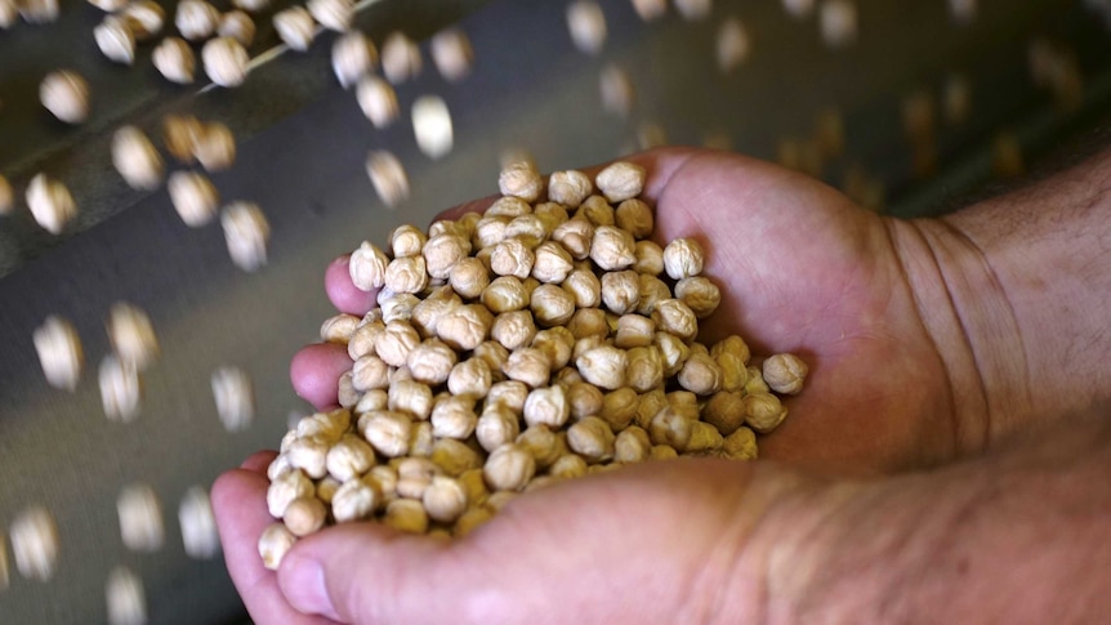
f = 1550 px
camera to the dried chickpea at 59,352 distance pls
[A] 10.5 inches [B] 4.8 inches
[A]
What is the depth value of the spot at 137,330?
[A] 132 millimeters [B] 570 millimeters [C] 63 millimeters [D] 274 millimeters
[D]
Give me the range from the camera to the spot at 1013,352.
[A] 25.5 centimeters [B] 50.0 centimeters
[A]
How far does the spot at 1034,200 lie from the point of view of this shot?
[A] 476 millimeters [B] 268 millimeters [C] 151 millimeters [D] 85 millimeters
[B]
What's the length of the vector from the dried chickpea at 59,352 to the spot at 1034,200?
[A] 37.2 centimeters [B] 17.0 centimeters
[B]
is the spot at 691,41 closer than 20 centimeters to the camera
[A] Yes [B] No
[B]
